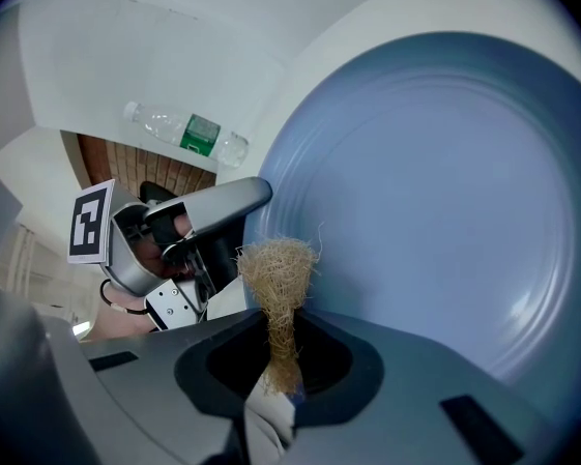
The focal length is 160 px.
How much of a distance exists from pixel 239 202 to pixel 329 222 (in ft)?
0.243

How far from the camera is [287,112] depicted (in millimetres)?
204

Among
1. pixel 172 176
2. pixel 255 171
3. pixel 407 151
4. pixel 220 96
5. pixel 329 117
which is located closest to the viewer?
pixel 407 151

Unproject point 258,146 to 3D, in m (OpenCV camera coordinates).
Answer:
(-0.056, -0.154, 0.255)

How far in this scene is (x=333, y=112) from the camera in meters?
0.114

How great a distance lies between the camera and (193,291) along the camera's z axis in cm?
10.4

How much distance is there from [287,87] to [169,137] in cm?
22.8

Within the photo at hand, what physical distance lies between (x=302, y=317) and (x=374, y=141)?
0.433 feet

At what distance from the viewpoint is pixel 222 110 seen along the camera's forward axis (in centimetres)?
32.9

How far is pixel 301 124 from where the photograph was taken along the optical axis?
0.410 feet

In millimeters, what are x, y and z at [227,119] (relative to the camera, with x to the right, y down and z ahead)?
(-173, -316, 358)

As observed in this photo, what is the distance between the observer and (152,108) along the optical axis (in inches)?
6.31

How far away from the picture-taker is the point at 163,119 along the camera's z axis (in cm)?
17.6

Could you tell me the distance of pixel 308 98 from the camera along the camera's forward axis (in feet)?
0.374

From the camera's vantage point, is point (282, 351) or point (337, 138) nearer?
point (282, 351)

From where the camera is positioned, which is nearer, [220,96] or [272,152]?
[272,152]

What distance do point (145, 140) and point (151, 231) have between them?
1.678ft

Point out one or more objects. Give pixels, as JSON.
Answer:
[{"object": "sponge", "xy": [278, 275]}, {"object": "plate", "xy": [443, 203]}]
